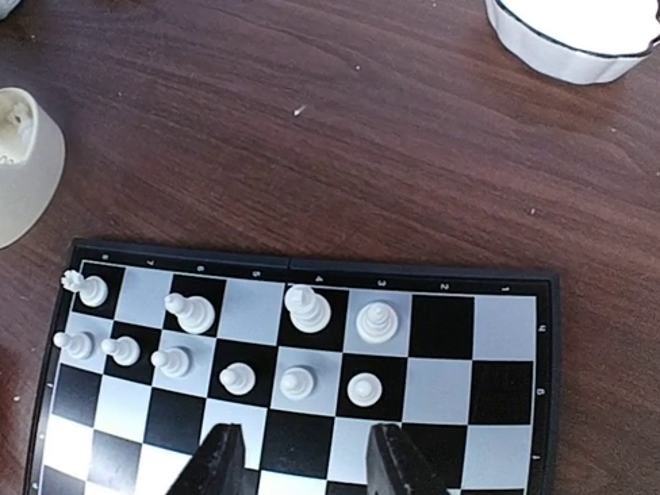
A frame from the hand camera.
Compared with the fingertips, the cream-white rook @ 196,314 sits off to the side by 5cm left.
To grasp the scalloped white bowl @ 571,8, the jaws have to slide right.
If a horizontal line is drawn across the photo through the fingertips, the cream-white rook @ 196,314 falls above it.
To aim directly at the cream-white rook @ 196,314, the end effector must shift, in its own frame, down.
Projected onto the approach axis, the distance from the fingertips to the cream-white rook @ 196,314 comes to 12cm.
